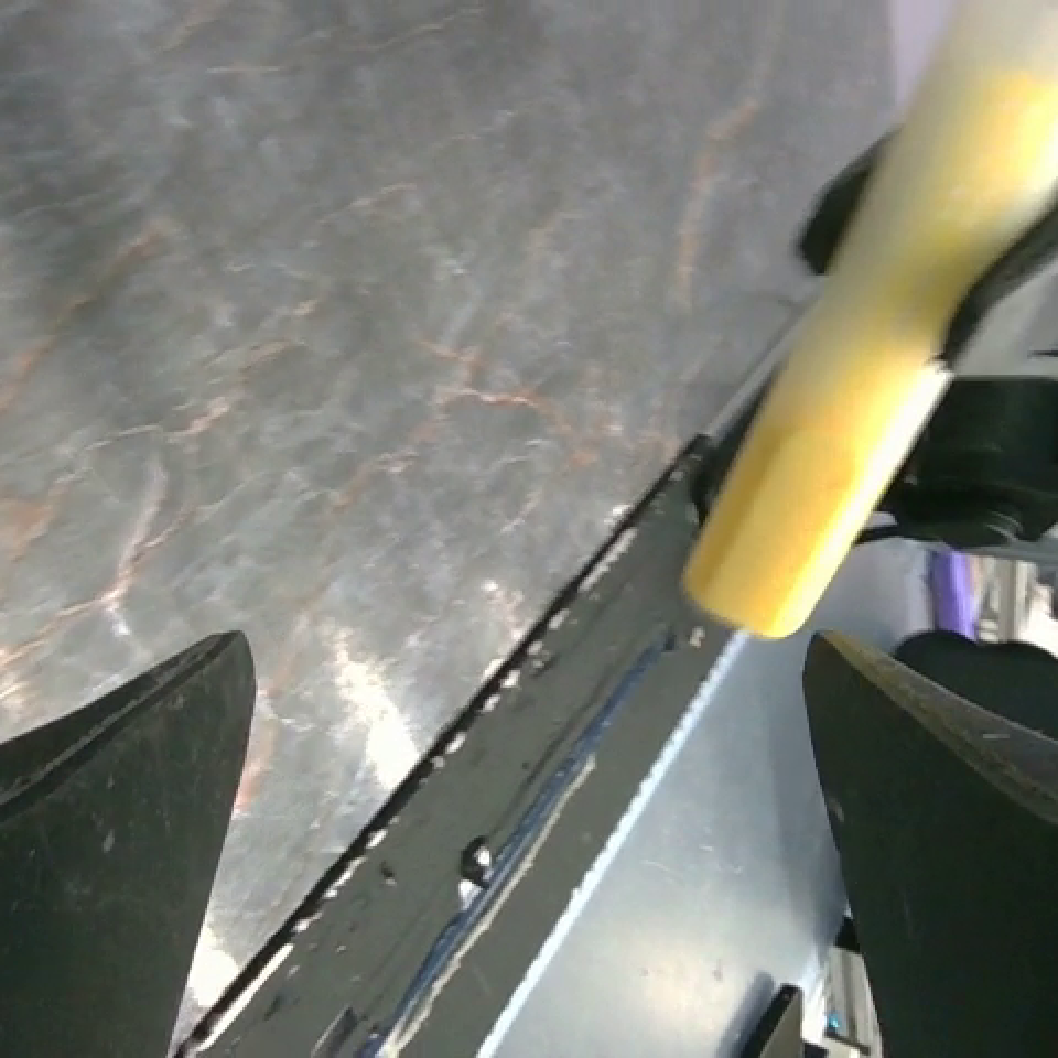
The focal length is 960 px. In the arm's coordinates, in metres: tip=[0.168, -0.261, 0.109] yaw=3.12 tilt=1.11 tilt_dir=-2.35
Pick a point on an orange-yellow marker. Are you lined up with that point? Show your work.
Orange-yellow marker: pixel (1041, 56)
Going straight down, the gripper lands at: (141, 571)
Offset right in the picture ≈ 0.025 m
Offset up in the picture ≈ 0.082 m
Picture right, in the arm's axes = (cos(yaw), sin(yaw)) = (cos(3.12), sin(3.12)) = (-1.000, 0.022)
Picture up, in the arm's axes = (-sin(yaw), cos(yaw)) = (-0.022, -1.000)
Move = offset right × picture right + offset up × picture up = 0.025 × (-1.000, 0.022) + 0.082 × (-0.022, -1.000) = (-0.027, -0.081) m
Target = tip + move = (0.168, -0.261) + (-0.027, -0.081) = (0.141, -0.342) m
Length of the move = √((-0.027)² + (-0.081)²) = 0.085 m
Lined up (within 0.02 m)? 0.085 ≥ 0.02, so no
